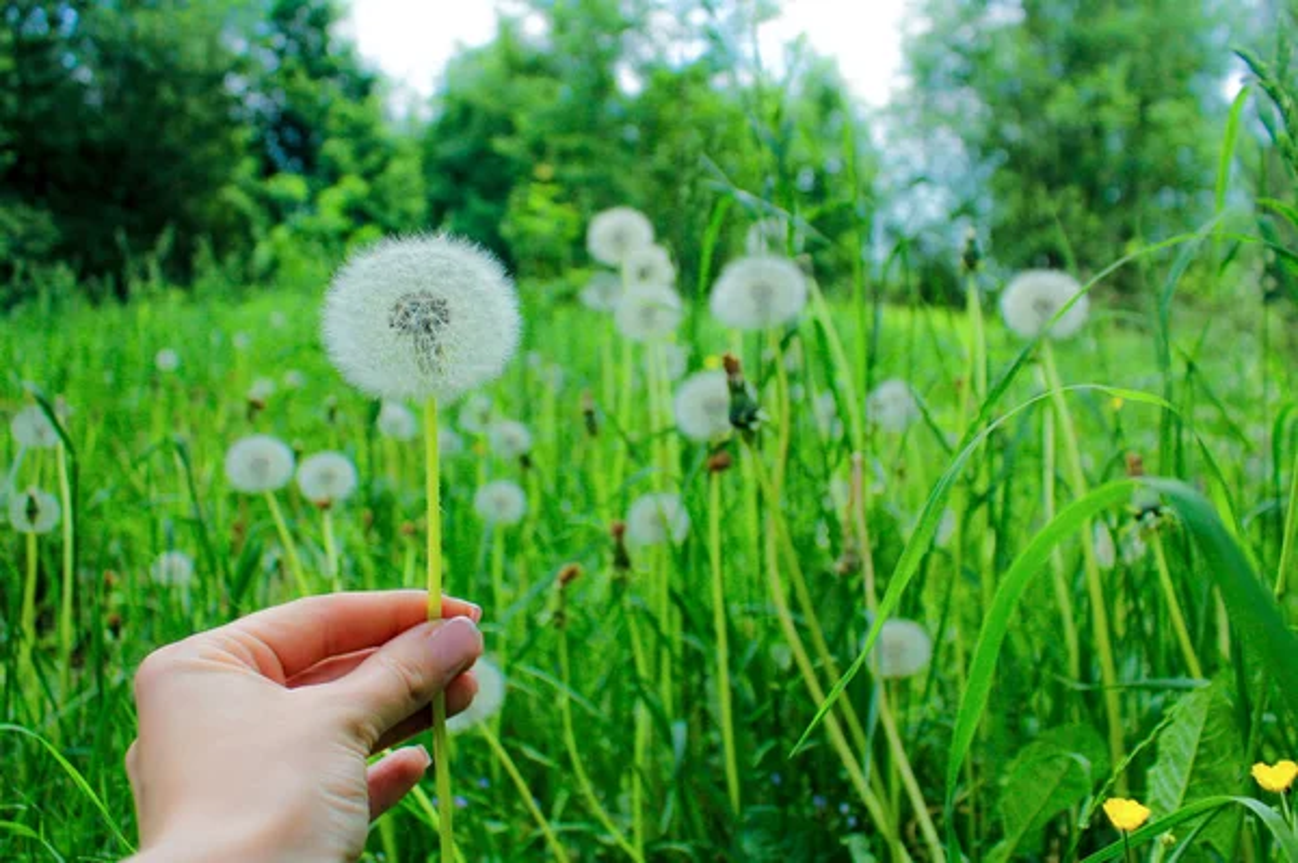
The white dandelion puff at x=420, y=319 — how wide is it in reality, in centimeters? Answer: 5.5
